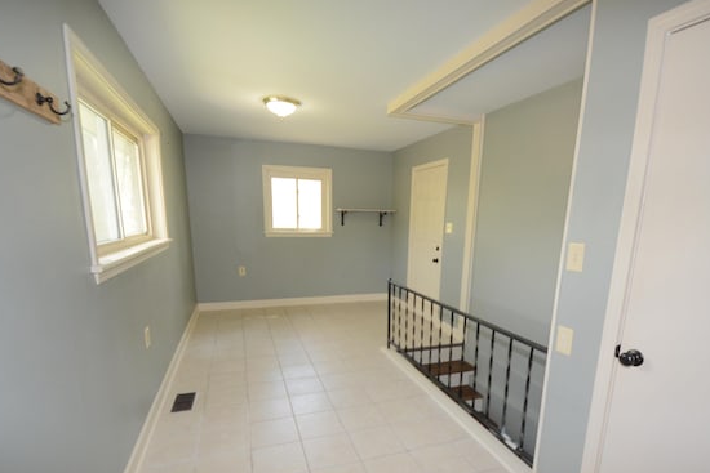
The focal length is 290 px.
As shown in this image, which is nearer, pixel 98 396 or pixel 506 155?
pixel 98 396

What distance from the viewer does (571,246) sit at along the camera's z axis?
4.25ft

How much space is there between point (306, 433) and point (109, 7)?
2.65m

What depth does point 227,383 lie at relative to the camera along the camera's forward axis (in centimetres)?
242

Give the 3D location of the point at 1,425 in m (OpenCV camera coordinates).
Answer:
(-0.92, 0.50, 0.75)

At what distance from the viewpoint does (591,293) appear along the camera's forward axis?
4.01ft

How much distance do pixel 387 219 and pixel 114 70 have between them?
390 cm

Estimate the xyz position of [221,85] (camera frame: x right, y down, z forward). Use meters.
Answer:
(-1.10, -1.23, 2.42)

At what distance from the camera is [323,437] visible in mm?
1834

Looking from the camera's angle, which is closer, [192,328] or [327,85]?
[327,85]

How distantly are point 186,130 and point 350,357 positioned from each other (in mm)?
3451

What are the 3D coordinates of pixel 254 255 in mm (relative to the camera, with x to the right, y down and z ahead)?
(-1497, 300, 4341)

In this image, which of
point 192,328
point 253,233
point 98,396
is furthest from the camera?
point 253,233

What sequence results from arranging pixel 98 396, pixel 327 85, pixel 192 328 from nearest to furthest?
pixel 98 396 → pixel 327 85 → pixel 192 328

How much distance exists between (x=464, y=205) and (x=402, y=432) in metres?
2.38

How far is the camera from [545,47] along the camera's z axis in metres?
1.77

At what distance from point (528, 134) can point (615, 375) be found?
204 cm

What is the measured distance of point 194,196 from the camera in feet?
13.1

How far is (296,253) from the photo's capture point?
4.53m

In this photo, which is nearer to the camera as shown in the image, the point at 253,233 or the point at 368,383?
the point at 368,383

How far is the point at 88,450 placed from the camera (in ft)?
3.75

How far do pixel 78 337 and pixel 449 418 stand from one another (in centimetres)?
218

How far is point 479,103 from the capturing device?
2716 mm
